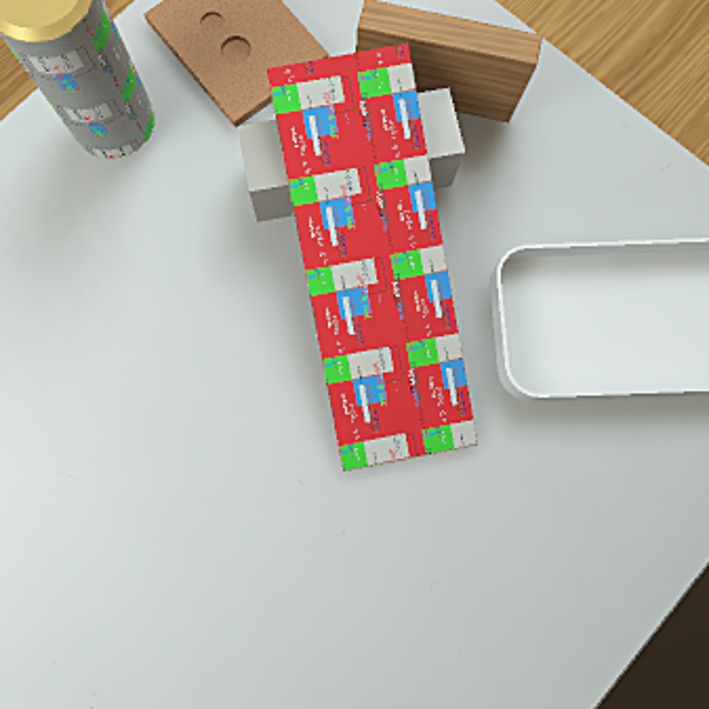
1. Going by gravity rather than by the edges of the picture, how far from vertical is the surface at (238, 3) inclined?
90 degrees
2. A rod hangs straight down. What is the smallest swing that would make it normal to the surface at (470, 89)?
90 degrees
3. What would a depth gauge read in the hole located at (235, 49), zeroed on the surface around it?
0.5 cm
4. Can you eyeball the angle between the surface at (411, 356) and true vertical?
73 degrees
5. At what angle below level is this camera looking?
80 degrees
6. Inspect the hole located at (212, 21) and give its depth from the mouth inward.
0.3 cm
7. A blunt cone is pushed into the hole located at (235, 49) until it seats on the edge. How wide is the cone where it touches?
2.0 cm
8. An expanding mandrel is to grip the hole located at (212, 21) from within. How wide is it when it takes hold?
1.5 cm
